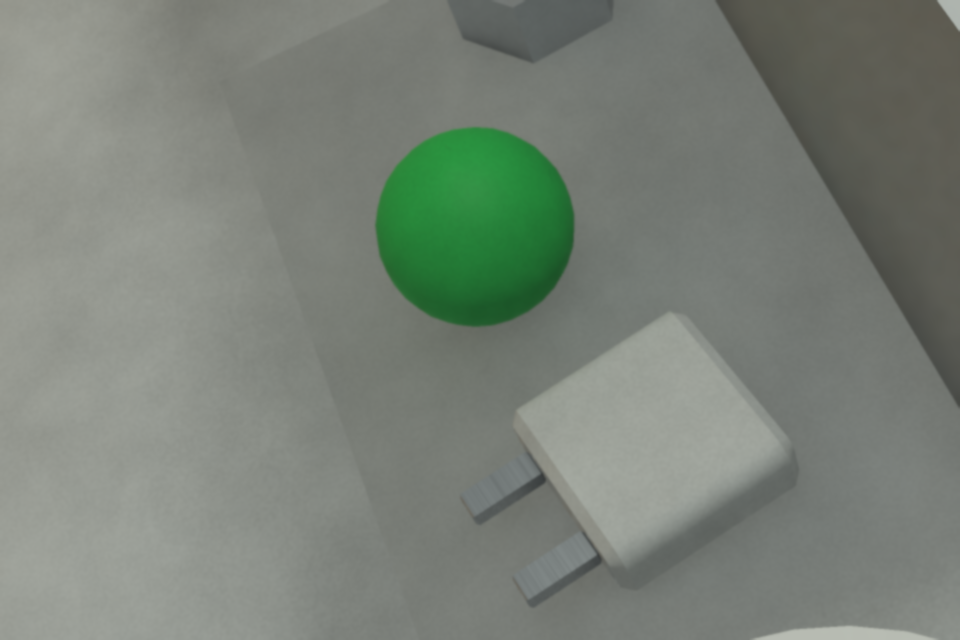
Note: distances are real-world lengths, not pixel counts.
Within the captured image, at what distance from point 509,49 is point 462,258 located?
0.296ft

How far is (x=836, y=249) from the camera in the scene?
0.353 m

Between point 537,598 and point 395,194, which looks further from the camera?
point 395,194

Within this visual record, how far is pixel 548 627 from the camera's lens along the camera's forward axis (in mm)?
324

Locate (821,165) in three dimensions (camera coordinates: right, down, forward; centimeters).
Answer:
(7.4, -3.3, 35.8)

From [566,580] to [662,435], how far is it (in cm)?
3.4

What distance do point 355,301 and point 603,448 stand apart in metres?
0.084

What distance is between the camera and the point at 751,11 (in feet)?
1.187

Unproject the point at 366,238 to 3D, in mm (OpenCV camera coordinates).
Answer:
(-27, -19, 391)

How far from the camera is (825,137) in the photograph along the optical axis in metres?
0.341

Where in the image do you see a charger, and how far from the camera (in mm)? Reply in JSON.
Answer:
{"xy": [641, 459], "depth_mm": 319}

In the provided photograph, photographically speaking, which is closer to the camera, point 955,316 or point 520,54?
point 955,316

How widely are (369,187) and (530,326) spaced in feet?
0.201

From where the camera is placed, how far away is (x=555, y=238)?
34.3 centimetres

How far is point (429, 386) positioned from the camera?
1.192 feet

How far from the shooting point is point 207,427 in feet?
1.230

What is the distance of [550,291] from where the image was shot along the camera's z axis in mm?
355
